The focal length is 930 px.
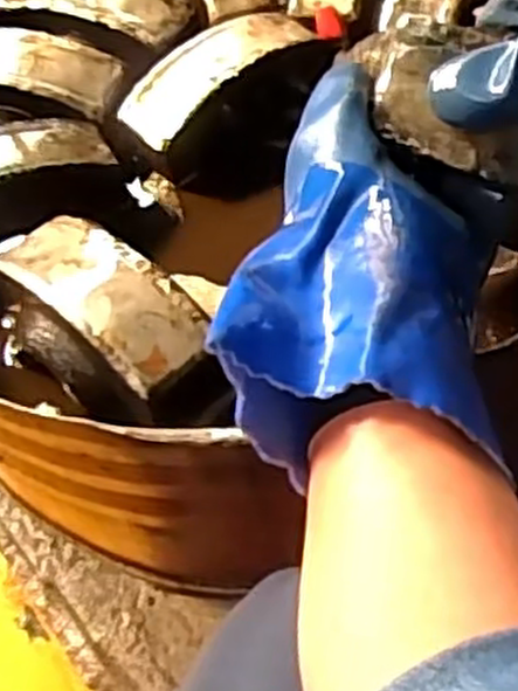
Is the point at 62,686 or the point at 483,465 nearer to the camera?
the point at 483,465

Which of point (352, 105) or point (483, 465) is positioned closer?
point (483, 465)

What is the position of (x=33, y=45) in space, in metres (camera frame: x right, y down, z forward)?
(-0.171, -0.229, 0.698)

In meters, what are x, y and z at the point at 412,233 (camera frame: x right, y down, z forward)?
(0.057, -0.042, 0.342)

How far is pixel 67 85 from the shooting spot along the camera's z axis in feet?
2.248

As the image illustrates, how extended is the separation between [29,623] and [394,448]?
67.6cm

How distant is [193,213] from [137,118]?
0.083 meters

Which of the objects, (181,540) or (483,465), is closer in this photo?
(483,465)

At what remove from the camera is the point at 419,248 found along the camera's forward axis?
1.110 ft

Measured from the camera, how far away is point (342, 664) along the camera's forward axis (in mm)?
252

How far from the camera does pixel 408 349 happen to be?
12.03 inches

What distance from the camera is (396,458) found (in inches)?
11.45

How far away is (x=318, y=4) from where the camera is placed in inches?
27.30

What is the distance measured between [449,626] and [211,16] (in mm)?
593

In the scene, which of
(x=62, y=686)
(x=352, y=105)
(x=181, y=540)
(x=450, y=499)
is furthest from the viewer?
(x=62, y=686)

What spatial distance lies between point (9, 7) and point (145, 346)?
0.379 metres

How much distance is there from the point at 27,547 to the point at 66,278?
0.422 metres

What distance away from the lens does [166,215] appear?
66.0 cm

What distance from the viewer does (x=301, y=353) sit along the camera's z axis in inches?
12.25

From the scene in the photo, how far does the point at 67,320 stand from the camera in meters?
0.548

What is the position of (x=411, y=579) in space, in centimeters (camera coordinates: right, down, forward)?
(4.2, 6.2, 25.9)

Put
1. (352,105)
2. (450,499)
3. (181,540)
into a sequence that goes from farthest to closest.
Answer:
(181,540)
(352,105)
(450,499)

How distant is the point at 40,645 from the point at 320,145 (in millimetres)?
642
